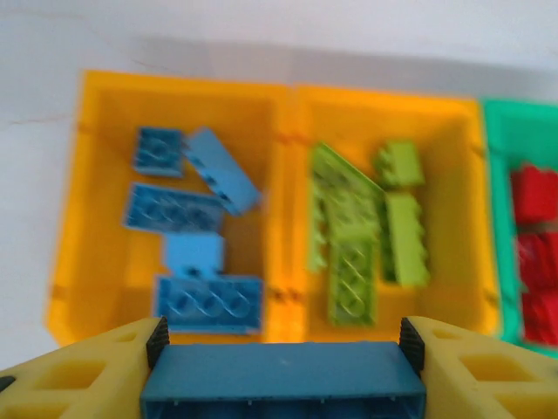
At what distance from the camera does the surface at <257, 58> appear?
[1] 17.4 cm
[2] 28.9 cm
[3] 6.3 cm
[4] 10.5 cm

2

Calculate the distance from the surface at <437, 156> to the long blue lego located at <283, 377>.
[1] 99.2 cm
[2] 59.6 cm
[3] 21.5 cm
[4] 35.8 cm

3

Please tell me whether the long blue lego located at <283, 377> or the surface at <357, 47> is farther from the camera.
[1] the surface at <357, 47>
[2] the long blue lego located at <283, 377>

1

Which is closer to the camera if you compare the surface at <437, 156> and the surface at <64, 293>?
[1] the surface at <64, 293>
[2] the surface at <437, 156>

1

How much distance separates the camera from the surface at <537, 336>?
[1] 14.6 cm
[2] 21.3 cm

2

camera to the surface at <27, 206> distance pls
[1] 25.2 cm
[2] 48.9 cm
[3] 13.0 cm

1

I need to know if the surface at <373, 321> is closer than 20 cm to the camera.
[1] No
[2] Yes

1

